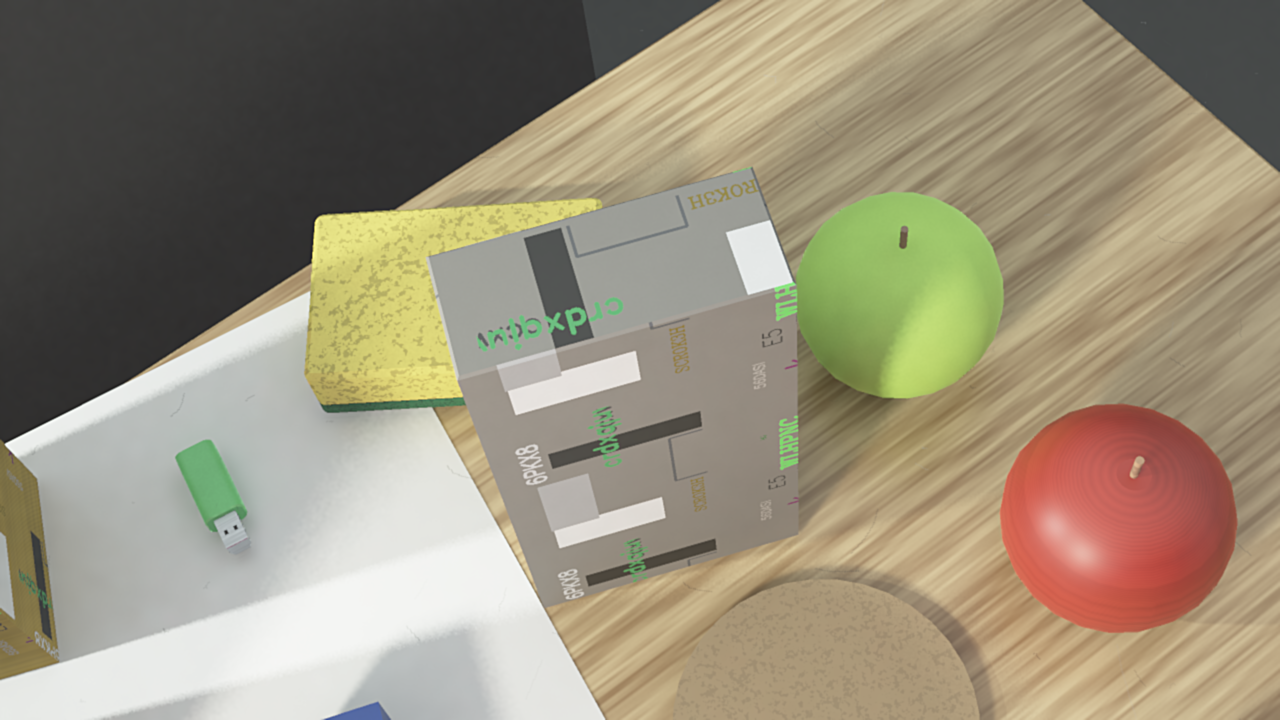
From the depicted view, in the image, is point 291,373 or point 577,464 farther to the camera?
point 291,373

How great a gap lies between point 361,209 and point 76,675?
696mm

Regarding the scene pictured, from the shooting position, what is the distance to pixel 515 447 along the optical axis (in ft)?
1.571

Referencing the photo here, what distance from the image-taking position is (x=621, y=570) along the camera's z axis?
0.575 meters

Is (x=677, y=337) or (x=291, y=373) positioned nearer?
(x=677, y=337)

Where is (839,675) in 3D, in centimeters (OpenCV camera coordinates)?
(6.4, 10.1, 56.3)

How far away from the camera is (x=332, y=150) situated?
1183 mm

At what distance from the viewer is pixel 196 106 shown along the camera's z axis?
3.515 feet

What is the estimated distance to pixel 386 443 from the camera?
0.619 m

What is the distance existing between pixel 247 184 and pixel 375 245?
0.559 meters

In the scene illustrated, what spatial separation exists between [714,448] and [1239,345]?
0.696 feet

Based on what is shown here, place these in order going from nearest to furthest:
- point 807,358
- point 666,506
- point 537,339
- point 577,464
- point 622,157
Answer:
1. point 537,339
2. point 577,464
3. point 666,506
4. point 807,358
5. point 622,157

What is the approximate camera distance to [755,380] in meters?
0.483

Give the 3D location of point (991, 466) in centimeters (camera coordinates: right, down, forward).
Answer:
(11.9, 3.6, 59.7)

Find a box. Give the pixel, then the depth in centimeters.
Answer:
(632, 382), 46.5 centimeters

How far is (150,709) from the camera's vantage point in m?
0.581

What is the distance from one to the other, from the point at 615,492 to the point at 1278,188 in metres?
0.284

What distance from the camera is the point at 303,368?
636 millimetres
